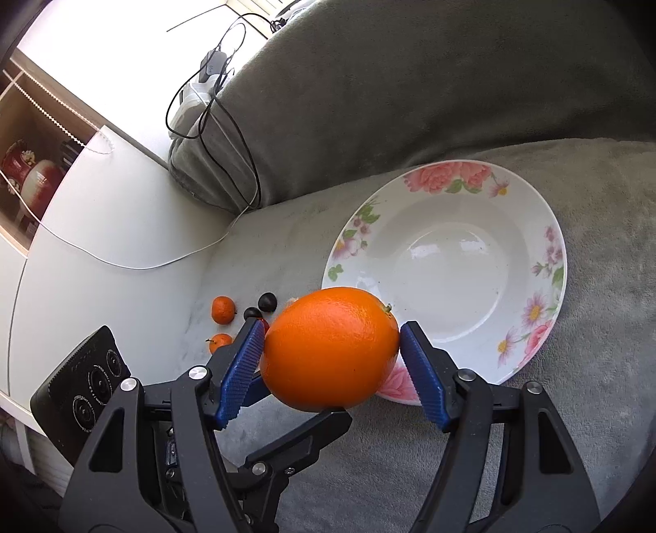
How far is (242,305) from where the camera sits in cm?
33.9

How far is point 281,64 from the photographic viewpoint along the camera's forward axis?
0.195 meters

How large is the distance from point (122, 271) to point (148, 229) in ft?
0.327

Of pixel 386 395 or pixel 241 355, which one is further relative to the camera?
pixel 386 395

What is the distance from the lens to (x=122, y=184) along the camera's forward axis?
1.173ft

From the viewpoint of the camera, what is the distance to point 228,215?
54.1 cm

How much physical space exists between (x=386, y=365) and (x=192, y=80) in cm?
48.4

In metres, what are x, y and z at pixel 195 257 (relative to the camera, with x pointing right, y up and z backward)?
(-0.281, 0.004, -0.482)

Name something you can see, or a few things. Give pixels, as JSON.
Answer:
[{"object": "smooth white panel wall", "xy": [102, 229]}, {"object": "wooden shelf nook", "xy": [29, 135]}]

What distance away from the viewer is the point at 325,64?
0.619 feet

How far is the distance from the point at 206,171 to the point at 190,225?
5.32 inches

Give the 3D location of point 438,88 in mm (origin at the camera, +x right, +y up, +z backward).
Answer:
(101, 157, -179)

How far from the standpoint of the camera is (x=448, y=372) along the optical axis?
0.246ft

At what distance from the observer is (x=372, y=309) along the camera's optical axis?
0.112 metres

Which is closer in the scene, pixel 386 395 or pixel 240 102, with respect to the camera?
pixel 386 395

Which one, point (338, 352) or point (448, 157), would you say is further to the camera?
point (448, 157)

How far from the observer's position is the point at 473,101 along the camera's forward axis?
6.87 inches

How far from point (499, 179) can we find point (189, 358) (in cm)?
49.7
